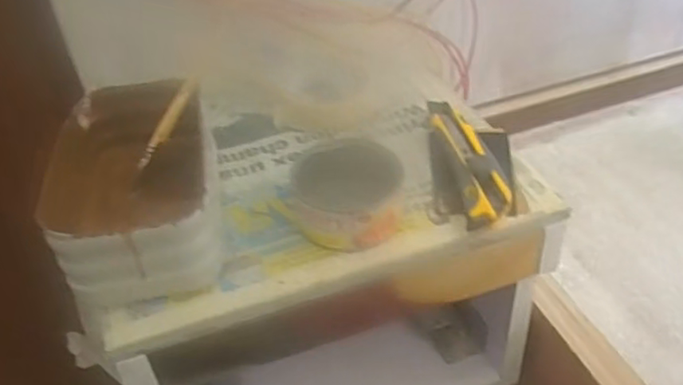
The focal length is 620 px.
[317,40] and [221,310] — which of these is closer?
[221,310]

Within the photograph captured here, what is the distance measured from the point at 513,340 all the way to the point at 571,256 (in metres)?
0.159

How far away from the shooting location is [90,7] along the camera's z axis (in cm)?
62.6

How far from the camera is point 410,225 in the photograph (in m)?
0.474

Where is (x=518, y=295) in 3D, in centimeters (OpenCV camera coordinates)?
(16.2, 9.4, 57.2)

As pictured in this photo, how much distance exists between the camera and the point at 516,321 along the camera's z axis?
1.938 ft

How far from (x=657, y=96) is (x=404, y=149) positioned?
0.623 meters

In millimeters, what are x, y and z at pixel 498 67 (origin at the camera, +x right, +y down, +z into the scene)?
(214, -171, 853)

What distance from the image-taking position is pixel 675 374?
1.944 ft

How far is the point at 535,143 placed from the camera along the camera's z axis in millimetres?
897

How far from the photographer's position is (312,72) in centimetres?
64.2

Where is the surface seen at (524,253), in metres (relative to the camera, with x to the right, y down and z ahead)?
(0.148, 0.050, 0.505)

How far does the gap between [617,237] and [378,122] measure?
1.119 feet

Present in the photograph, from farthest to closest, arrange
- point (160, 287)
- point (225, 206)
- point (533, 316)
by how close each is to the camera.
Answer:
1. point (533, 316)
2. point (225, 206)
3. point (160, 287)

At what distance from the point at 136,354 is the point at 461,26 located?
43.2 cm

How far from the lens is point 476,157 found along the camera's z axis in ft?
1.664

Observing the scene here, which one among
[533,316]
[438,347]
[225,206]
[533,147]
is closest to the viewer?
[225,206]

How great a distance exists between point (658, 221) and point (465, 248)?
392 millimetres

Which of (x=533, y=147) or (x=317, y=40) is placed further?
(x=533, y=147)

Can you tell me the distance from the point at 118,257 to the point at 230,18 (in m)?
0.319

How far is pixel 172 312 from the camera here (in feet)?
1.388

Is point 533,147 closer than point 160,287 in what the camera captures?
No

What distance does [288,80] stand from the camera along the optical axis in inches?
25.15
